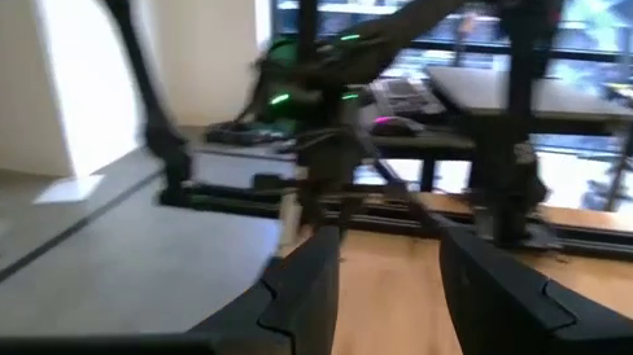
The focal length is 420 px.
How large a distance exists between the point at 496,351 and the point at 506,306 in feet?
0.035

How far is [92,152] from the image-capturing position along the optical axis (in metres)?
3.237

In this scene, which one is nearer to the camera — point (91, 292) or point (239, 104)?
point (91, 292)

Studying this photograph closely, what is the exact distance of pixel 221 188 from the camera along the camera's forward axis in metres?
0.836

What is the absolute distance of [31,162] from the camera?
310.9 centimetres

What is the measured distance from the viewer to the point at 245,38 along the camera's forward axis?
3.669 m

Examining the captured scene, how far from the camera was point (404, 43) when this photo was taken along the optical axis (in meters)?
0.481

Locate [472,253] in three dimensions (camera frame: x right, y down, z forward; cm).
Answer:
(3.2, 1.6, 8.4)

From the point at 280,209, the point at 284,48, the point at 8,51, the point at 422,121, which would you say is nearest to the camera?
the point at 284,48

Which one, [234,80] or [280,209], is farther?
[234,80]

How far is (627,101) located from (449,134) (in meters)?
2.008

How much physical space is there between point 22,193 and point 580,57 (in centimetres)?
412.8

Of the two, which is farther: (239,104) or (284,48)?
(239,104)

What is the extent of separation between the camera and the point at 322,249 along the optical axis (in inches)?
3.55

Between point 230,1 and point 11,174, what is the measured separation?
6.792 ft

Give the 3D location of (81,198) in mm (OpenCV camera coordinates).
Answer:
(-1505, 136, 2850)

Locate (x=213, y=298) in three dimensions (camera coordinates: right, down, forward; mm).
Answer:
(-456, 542, 1942)

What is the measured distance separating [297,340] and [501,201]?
680 millimetres

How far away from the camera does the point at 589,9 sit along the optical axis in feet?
9.906

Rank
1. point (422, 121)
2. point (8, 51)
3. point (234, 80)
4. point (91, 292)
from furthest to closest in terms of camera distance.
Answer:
point (234, 80)
point (8, 51)
point (91, 292)
point (422, 121)

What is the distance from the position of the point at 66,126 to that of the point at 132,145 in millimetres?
681

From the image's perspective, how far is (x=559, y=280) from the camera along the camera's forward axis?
599 millimetres

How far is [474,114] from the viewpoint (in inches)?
38.70
